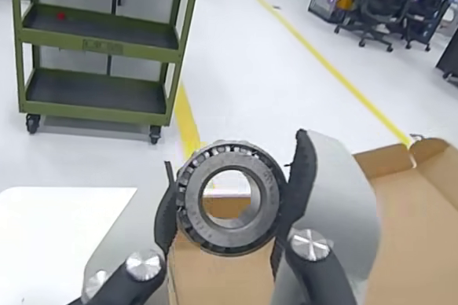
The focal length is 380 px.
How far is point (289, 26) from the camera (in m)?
3.60
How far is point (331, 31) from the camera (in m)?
3.80
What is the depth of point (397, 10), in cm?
354.9
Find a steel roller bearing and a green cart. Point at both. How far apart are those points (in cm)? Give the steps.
Steel roller bearing: pixel (241, 235), depth ~ 11.9 cm
Green cart: pixel (73, 93), depth ~ 167.9 cm
Difference in the image plane ~ 71.8 cm
Depth difference = 167.9 - 11.9 = 156.0 cm
Straight-line distance = sqrt(difference in the image plane**2 + depth difference**2) = sqrt(71.8**2 + 156.0**2) = 171.7 cm
